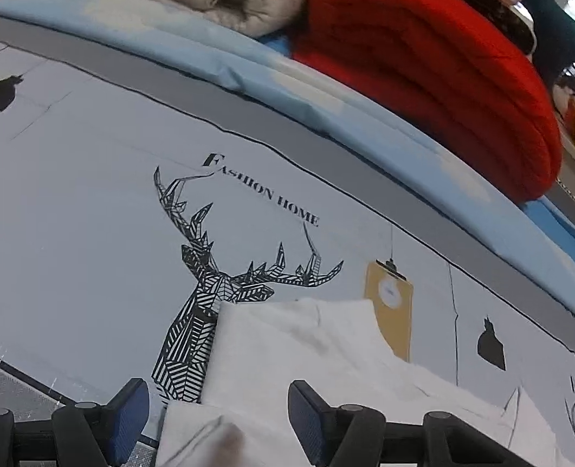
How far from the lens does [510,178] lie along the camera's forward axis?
2.424 feet

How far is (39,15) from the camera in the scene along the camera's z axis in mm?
445

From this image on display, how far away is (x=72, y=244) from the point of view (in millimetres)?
273

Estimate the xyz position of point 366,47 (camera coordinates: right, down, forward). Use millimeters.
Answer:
(145, -323, 643)

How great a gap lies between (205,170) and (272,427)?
0.246 meters

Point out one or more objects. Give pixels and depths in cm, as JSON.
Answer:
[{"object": "bed", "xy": [25, 232], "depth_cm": 25.9}]

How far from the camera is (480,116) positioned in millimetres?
663

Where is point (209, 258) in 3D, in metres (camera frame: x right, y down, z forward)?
(-0.064, 0.020, 0.326)

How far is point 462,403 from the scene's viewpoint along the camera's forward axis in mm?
361

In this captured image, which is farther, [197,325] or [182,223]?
[182,223]

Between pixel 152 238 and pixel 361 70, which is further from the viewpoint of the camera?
pixel 361 70

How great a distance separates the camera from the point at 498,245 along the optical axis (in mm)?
599

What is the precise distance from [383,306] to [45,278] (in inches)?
11.95

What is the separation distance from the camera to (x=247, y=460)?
0.220 meters

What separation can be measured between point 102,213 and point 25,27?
37.9 centimetres

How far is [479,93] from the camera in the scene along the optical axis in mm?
626

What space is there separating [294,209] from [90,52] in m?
0.336

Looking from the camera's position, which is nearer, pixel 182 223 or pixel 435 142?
pixel 182 223
